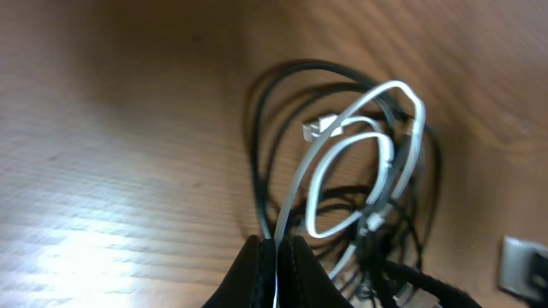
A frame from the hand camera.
Measured from the camera, the farther of point [291, 273] and point [85, 139] is point [85, 139].
The depth of point [70, 112] is 124 millimetres.
The estimated depth of point [109, 264] from the camera is 150 millimetres.
Of point [120, 206] and point [109, 16], the one with the larger depth is point [120, 206].
The range from the camera to point [194, 210] is 166 millimetres.
